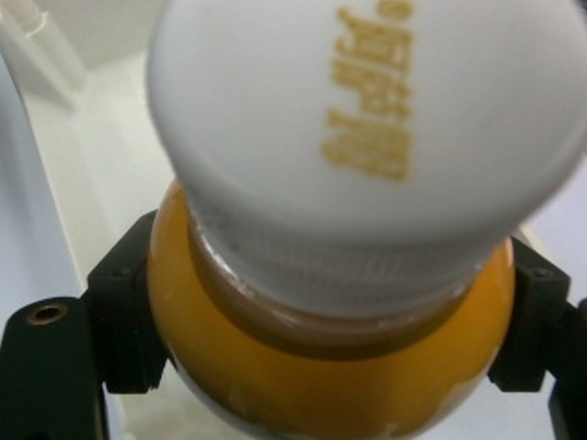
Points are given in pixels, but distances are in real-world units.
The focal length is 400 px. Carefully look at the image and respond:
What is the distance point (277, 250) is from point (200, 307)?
0.029 metres

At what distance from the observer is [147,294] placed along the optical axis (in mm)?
76

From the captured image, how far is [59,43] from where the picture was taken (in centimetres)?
26.4

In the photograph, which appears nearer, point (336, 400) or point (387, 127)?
point (387, 127)

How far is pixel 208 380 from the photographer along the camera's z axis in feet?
0.219

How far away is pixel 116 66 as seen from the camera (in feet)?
0.987

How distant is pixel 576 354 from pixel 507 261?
0.72 inches

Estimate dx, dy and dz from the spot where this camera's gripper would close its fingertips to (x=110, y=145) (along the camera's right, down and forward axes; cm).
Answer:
(-13.7, -5.9, 16.9)

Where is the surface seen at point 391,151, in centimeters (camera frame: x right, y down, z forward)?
(1.0, -0.7, 4.0)

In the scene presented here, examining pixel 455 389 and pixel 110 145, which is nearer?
pixel 455 389

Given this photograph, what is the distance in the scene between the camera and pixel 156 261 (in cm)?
7.3

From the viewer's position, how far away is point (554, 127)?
40 mm

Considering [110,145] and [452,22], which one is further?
[110,145]

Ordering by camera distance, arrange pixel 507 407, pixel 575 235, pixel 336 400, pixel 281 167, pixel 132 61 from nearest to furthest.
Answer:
pixel 281 167, pixel 336 400, pixel 507 407, pixel 575 235, pixel 132 61

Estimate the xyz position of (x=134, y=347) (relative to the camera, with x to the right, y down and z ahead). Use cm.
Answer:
(-3.0, 2.4, 7.4)

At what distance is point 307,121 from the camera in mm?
40

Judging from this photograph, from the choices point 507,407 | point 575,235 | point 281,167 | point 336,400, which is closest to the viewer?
point 281,167

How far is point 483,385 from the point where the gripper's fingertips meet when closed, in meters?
0.181

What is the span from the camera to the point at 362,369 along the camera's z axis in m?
0.062

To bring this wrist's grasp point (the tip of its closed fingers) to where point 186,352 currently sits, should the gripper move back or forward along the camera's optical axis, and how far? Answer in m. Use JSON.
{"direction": "back", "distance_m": 0.045}

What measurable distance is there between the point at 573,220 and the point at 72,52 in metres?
0.368

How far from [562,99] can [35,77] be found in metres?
0.301

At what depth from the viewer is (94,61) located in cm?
29.2

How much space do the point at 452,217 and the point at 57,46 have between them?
1.009 ft

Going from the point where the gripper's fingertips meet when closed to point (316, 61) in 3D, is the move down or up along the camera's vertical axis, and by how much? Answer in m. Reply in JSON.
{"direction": "up", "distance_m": 0.023}

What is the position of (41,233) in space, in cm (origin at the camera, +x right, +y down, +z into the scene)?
(-16.8, 0.9, 26.2)

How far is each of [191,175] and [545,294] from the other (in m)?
0.069
